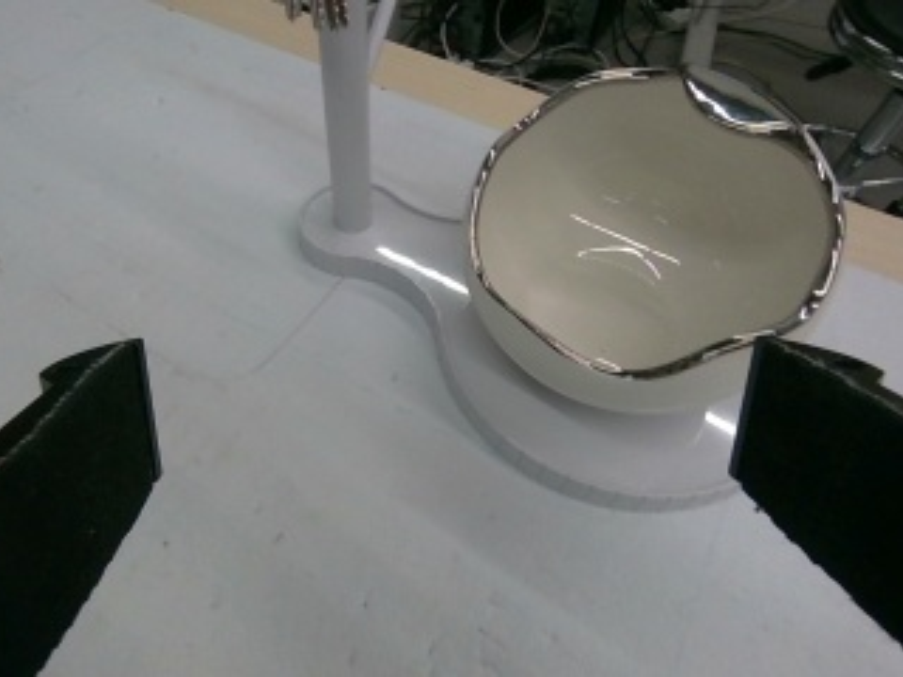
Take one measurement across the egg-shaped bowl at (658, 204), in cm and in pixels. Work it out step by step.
Real size ≈ 13.1 cm
Edge pixels: (654, 69), (654, 410)
Apparent size = 410 - 69 = 341 px
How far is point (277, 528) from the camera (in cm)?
24.8
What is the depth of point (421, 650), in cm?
22.3
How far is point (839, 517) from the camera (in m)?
0.076
